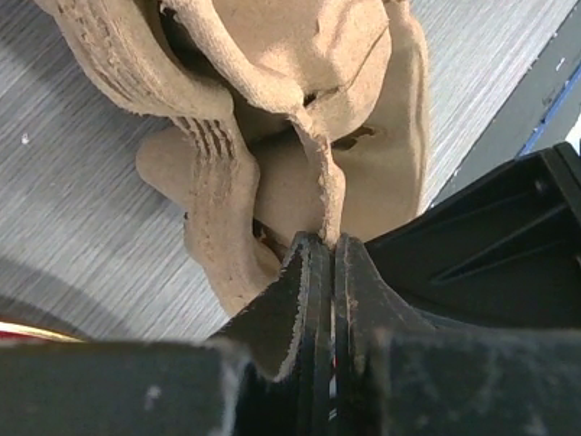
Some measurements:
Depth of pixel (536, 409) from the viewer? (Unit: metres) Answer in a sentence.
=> The camera is 0.031 m from pixel (536, 409).
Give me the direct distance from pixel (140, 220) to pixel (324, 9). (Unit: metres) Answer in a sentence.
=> My estimate is 0.133 m.
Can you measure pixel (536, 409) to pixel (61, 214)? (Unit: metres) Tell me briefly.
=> Estimated: 0.202 m.
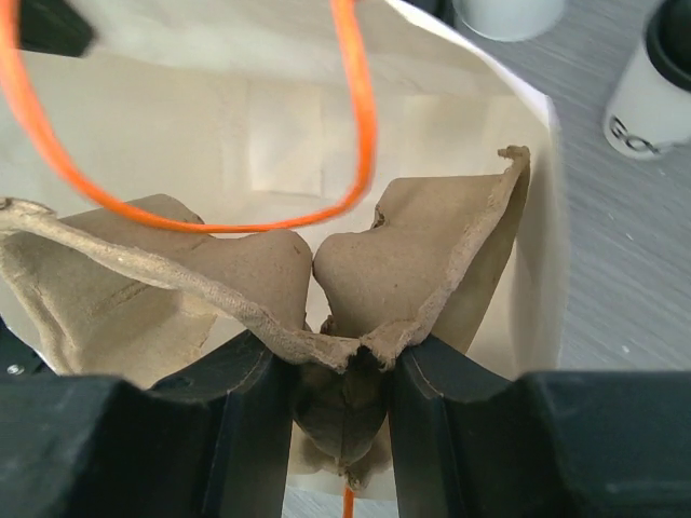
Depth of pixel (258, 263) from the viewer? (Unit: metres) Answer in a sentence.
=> The camera is 0.113 m from pixel (258, 263).
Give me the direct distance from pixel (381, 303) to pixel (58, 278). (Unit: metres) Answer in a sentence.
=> My estimate is 0.091 m.
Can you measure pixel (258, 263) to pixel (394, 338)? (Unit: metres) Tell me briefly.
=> Estimated: 0.041 m.
